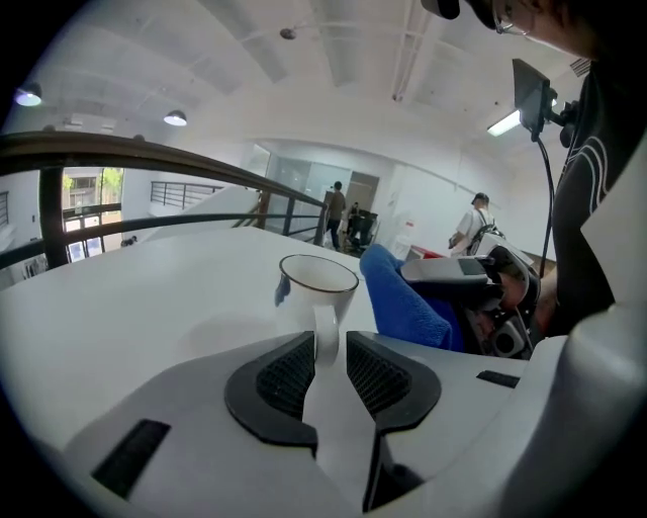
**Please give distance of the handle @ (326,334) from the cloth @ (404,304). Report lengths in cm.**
6.0 cm

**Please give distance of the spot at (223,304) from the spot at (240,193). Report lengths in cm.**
289.2 cm

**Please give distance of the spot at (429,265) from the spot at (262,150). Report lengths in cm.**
528.9 cm

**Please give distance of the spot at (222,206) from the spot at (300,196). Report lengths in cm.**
159.5 cm

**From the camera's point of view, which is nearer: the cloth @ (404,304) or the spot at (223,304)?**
the cloth @ (404,304)

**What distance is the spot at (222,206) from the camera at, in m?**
2.120 m

